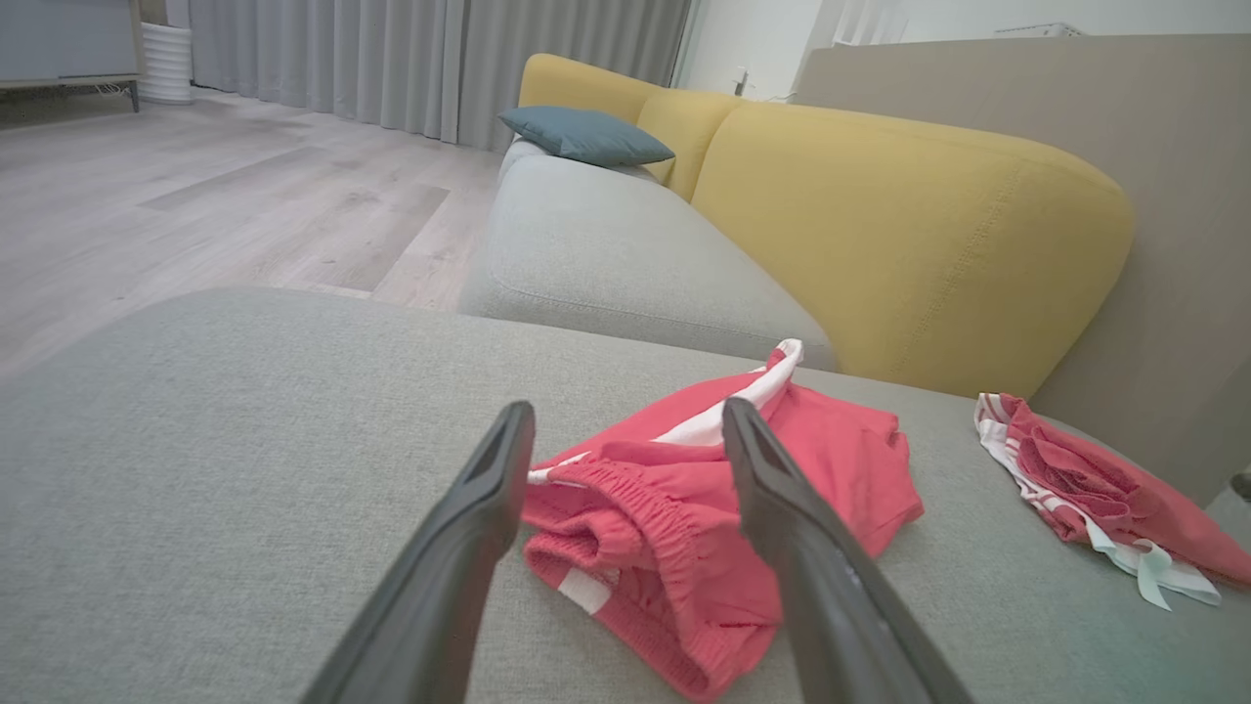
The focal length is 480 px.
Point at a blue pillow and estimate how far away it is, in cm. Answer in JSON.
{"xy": [583, 135], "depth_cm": 157.4}
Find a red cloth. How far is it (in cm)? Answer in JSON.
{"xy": [1136, 506], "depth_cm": 33.7}
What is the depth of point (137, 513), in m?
0.197
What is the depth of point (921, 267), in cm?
66.7
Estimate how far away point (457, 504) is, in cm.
7.7
